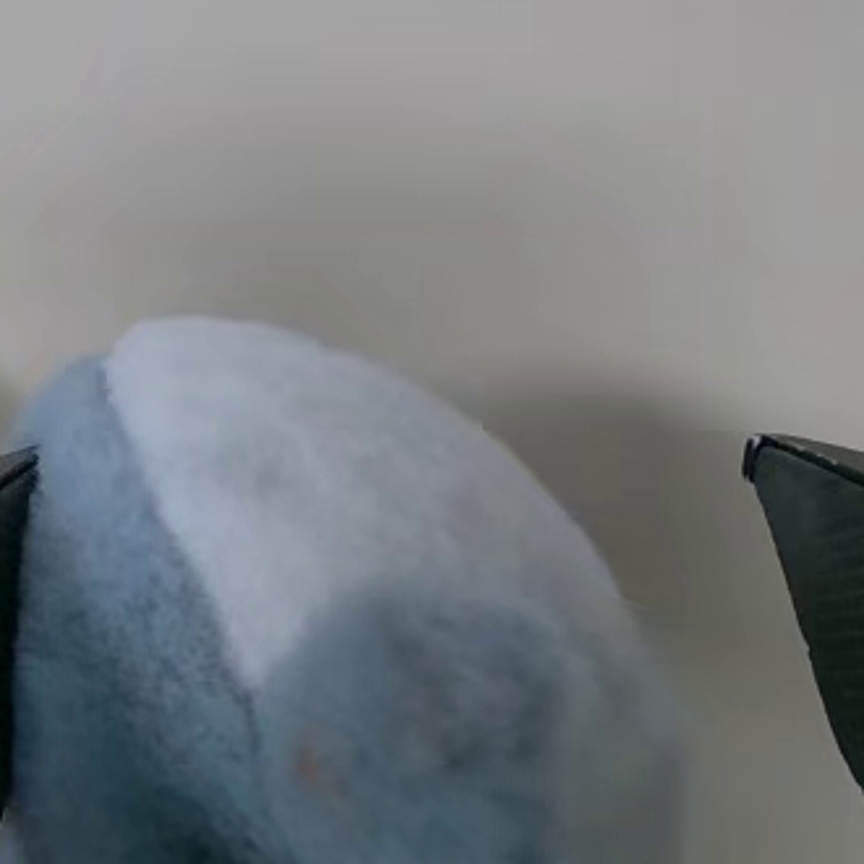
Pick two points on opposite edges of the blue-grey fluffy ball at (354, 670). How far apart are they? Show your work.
Real size ≈ 5.7 cm
Opposite edges: (19, 652), (661, 688)
Size in the image = √((661 - 19)² + (688 - 652)²) = 643 px
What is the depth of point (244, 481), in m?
0.08
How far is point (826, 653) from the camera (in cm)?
8.8
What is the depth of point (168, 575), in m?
0.08
